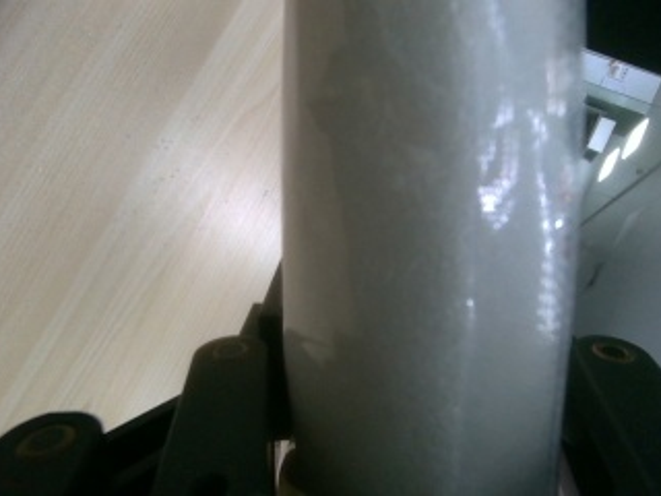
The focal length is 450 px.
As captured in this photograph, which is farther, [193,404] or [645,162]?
[645,162]

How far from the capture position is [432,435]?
2.42 inches

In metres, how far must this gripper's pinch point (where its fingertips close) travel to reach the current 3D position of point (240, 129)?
0.213

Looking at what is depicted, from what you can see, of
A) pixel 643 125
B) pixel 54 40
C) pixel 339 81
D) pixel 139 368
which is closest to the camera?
pixel 339 81

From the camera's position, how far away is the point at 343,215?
0.061 metres

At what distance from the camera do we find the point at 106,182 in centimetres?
22.0

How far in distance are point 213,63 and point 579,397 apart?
0.242 meters

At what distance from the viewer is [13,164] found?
0.577 feet

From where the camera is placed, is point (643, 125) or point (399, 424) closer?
point (399, 424)

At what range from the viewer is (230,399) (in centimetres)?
6.6

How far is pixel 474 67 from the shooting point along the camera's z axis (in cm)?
5.4

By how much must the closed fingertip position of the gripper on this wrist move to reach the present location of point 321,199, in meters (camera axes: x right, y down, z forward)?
(-0.016, -0.013, -0.049)

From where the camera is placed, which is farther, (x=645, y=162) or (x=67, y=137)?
(x=645, y=162)

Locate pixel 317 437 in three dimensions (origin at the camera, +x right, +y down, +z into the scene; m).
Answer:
(-0.002, 0.029, 0.068)

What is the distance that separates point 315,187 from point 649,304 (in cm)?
344.9

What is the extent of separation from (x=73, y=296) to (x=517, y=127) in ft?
0.782

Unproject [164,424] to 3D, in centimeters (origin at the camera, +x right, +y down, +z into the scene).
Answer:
(-2.7, 2.8, 7.3)

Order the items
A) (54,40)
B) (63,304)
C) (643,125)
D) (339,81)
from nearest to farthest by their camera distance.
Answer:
(339,81)
(54,40)
(63,304)
(643,125)

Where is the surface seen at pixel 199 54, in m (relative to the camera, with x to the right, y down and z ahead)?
(-0.068, -0.100, 0.236)

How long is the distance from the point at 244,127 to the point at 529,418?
0.270 meters

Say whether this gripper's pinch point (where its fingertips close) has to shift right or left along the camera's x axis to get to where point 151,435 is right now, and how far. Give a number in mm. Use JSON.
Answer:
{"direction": "left", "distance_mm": 42}

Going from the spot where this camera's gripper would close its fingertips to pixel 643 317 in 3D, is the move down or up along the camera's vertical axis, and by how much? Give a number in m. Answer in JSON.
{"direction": "down", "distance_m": 0.441}

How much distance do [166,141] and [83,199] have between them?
0.053 m

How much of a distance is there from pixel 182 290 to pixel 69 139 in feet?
0.467

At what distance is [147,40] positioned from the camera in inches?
7.96

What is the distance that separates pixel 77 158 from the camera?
19.9 centimetres

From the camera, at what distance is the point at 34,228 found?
19.7 cm
